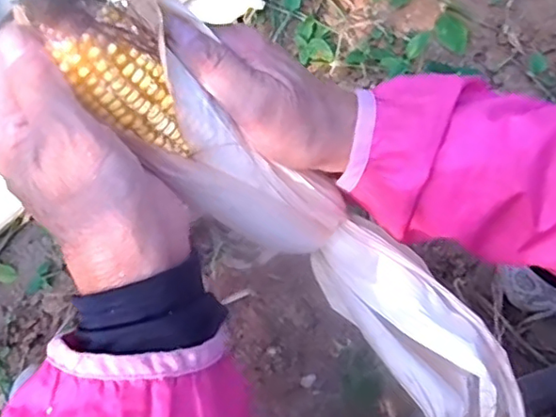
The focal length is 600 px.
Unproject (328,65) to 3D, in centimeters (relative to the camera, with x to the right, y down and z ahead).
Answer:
(6.5, -18.6, 76.5)

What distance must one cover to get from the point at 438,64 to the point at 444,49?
0.076 feet

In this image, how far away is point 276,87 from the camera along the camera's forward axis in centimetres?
28.2

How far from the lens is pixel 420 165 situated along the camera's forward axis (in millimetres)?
302

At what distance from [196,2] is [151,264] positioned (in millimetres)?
543

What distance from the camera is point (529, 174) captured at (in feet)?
0.991

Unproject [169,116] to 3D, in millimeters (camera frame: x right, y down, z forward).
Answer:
(-51, -43, 275)

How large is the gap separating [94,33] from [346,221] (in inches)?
7.45

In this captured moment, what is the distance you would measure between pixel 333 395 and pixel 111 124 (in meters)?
0.469

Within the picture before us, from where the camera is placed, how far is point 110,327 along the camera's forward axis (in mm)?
242

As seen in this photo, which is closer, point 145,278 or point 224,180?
point 145,278

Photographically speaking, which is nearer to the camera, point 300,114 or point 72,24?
point 72,24

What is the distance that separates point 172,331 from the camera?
249 millimetres

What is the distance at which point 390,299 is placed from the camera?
1.107 ft

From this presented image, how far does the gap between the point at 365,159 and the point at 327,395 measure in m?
0.410

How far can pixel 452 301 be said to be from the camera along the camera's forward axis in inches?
13.36

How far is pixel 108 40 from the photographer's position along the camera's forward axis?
0.249 meters

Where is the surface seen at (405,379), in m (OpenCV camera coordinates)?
(0.065, 0.088, 0.324)

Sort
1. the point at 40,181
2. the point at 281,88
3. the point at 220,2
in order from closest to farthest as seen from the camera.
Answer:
the point at 40,181 → the point at 281,88 → the point at 220,2

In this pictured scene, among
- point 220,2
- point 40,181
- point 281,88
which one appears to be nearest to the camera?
point 40,181

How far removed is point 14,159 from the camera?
246 mm

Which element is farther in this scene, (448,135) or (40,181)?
(448,135)

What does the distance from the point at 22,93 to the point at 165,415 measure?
14.1 centimetres
